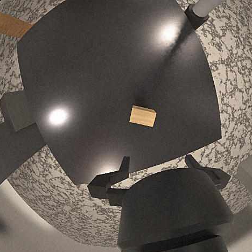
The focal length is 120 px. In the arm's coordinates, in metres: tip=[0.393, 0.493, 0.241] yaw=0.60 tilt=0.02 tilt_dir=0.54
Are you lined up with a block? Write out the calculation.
Block: at (142, 116)
Where the gripper would land: (144, 115)
Error right in the image ≈ -0.005 m
Error up in the image ≈ -0.002 m
Image right, in the arm's axes = (cos(yaw), sin(yaw)) = (cos(0.60), sin(0.60)) = (0.825, 0.565)
Image up, in the arm's axes = (-sin(yaw), cos(yaw)) = (-0.565, 0.825)
Move = error right × image right + error up × image up = -0.005 × (0.825, 0.565) + (-0.002) × (-0.565, 0.825) = (-0.003, -0.004) m
New position = tip + move = (0.393, 0.493) + (-0.003, -0.004) = (0.390, 0.489) m
Length of the move = √((-0.003)² + (-0.004)²) = 0.005 m
Lined up (within 0.02 m)? 0.005 < 0.02, so yes
